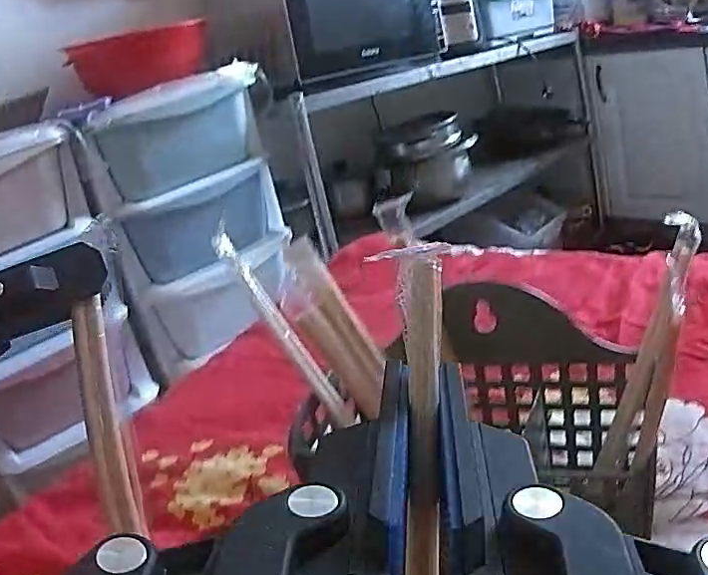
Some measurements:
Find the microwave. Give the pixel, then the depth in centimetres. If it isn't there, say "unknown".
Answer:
x=361, y=10, 121 centimeters
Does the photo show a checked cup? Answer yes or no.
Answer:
no
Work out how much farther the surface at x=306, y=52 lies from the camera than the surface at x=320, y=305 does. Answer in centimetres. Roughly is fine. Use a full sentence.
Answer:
The distance from the camera to the surface at x=306, y=52 exceeds that to the surface at x=320, y=305 by 91 centimeters.
